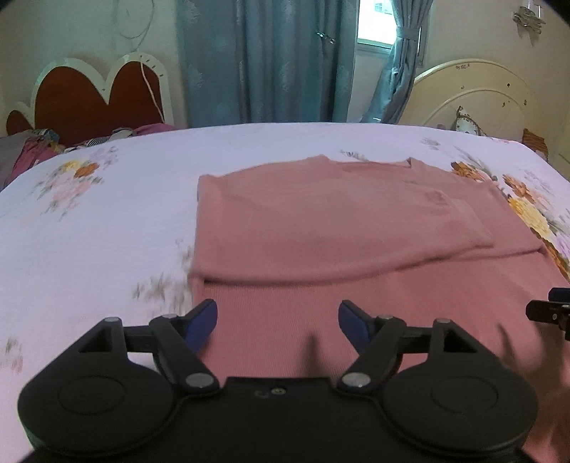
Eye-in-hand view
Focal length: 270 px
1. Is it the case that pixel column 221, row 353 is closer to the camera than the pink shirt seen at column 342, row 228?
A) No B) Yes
B) Yes
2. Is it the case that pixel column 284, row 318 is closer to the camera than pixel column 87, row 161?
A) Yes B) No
A) Yes
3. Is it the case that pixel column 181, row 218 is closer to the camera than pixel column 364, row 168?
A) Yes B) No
A) Yes
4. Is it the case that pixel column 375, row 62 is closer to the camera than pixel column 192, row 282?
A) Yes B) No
B) No
